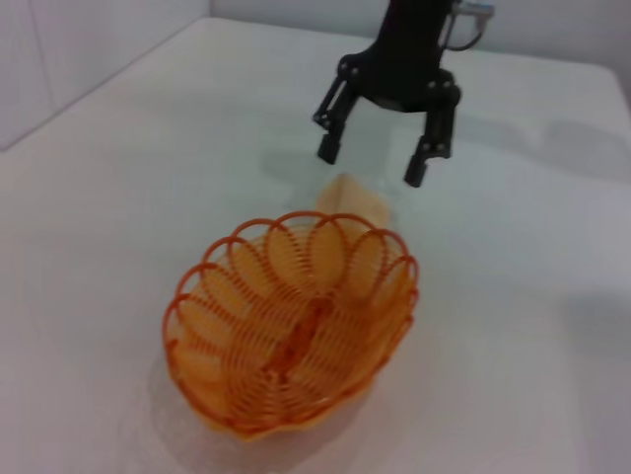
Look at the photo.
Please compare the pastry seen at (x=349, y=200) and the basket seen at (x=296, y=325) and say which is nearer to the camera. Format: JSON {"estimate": "basket"}
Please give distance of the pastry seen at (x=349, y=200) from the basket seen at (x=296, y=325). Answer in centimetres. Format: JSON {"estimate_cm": 13.6}
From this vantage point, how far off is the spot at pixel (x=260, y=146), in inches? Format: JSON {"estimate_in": 23.3}
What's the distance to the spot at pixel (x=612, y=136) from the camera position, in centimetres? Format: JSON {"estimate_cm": 64.6}
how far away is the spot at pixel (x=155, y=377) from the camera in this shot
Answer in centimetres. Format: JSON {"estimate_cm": 35.5}
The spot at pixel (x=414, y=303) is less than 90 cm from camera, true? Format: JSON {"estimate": true}
